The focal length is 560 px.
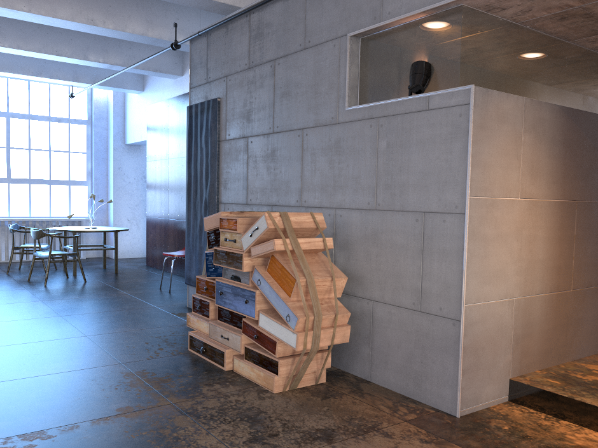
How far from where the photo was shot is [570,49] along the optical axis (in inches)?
175

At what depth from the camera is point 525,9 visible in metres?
3.76

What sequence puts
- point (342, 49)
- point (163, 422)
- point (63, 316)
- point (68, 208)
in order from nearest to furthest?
point (163, 422) < point (342, 49) < point (63, 316) < point (68, 208)

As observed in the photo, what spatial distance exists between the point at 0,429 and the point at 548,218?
3.86m

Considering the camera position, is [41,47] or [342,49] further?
[41,47]

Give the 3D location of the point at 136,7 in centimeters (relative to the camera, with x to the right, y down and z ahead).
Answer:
(-208, -277, 744)

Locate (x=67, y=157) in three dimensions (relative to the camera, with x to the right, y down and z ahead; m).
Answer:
(-4.94, -1.42, 12.43)

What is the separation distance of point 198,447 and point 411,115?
2.55m

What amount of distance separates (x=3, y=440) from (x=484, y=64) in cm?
380

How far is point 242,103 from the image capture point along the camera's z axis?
19.6ft

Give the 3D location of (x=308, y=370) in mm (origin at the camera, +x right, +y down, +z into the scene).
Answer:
(75, 1085, 4149)

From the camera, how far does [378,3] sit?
13.9 ft

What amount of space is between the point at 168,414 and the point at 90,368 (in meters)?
1.27

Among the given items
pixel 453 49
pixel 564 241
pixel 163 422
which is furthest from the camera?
pixel 564 241

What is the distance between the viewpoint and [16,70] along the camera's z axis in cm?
1028

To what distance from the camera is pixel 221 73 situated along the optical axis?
251 inches

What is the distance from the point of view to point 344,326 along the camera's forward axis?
4.06 meters

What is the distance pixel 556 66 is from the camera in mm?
4358

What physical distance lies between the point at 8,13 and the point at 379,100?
489 cm

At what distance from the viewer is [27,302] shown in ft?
24.0

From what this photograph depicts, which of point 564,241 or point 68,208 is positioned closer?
point 564,241

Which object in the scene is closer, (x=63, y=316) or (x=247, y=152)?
(x=247, y=152)

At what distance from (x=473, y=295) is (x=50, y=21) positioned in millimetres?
6134
